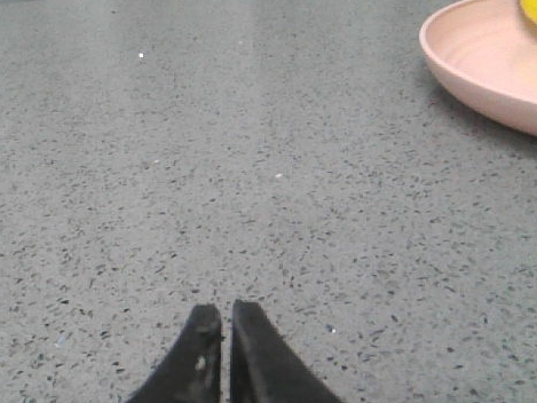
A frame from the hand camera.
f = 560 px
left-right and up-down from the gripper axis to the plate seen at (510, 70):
16.7 cm right, 3.3 cm up
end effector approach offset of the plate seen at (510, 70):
23.1 cm
